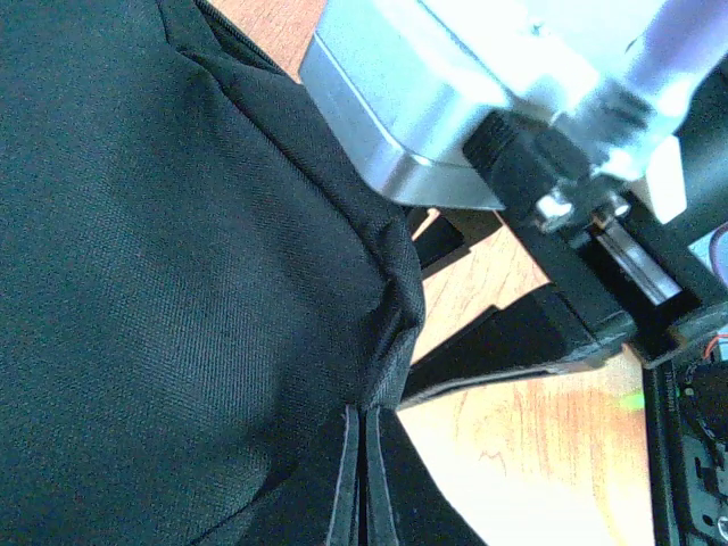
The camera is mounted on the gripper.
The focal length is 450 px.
Does point (457, 33) or point (628, 272) sit farther from the camera?

point (628, 272)

Tell me: point (413, 377) or point (538, 89), which is nearer the camera?

point (538, 89)

which is nearer, point (588, 113) or point (521, 397)

point (588, 113)

In this picture, how far from the camera is point (602, 107)?

around 2.4 in

